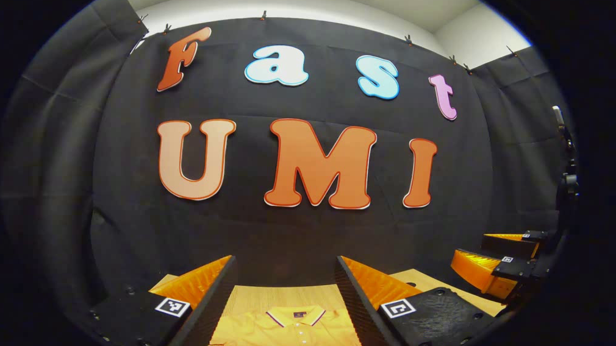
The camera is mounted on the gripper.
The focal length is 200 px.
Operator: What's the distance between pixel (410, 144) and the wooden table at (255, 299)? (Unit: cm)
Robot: approx. 95.8 cm
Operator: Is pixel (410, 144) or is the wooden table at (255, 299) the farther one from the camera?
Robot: pixel (410, 144)
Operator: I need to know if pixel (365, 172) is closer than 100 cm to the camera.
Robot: yes
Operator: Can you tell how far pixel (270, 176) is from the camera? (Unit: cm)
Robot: approx. 66.7 cm
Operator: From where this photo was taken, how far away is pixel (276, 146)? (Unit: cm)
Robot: approx. 67.2 cm
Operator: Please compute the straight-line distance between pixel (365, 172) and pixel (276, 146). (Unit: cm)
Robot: approx. 35.0 cm
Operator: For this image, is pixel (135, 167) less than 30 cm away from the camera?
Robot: no
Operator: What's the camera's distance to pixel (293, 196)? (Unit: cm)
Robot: approx. 67.3 cm
